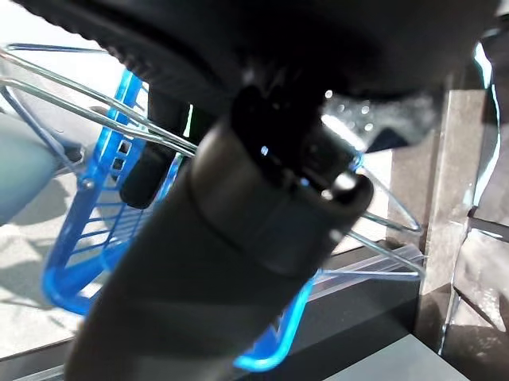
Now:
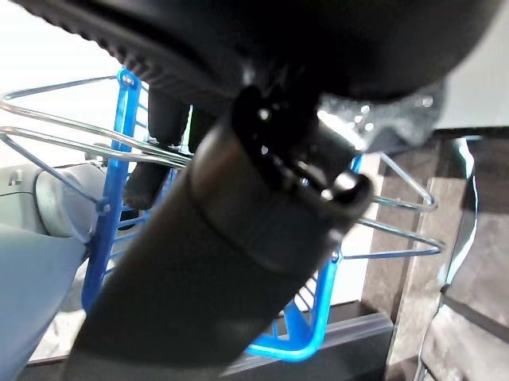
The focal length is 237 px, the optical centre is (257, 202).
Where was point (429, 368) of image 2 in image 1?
[463, 294]
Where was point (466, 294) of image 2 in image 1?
[496, 212]
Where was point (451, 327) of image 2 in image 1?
[482, 249]
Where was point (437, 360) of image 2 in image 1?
[470, 284]
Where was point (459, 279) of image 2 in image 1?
[486, 199]
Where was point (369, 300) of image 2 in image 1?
[394, 237]
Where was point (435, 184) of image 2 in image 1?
[453, 98]
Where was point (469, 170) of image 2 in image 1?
[487, 78]
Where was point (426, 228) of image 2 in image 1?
[448, 149]
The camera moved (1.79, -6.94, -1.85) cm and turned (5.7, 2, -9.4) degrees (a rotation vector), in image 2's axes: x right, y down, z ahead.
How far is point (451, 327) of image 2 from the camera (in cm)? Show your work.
Same point in image 1: (482, 249)
Lens distortion: small
Corrected for the turn = (482, 249) rotated by (-5.7, -2, 9.4) degrees = (461, 308)
Disparity in y = 308 − 327 = -19 px
Pixels from centre = 308 − 202 = 106 px
Depth = (focal length × move down − pixels from centre × move ahead) ÷ disparity = (237 × (-6.94) − 106 × (-1.85)) ÷ (-19) = (-1644.78 − (-196.1)) ÷ (-19) = -1448.68 ÷ (-19) = 76.2 cm
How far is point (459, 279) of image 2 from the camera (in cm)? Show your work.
Same point in image 1: (486, 199)
Lens distortion: small
Corrected for the turn = (486, 199) rotated by (-5.7, -2, 9.4) degrees = (469, 258)
Disparity in y = 258 − 279 = -21 px
Pixels from centre = 258 − 202 = 56 px
Depth = (focal length × move down − pixels from centre × move ahead) ÷ disparity = (237 × (-6.94) − 56 × (-1.85)) ÷ (-21) = (-1644.78 − (-103.6)) ÷ (-21) = -1541.18 ÷ (-21) = 73.4 cm
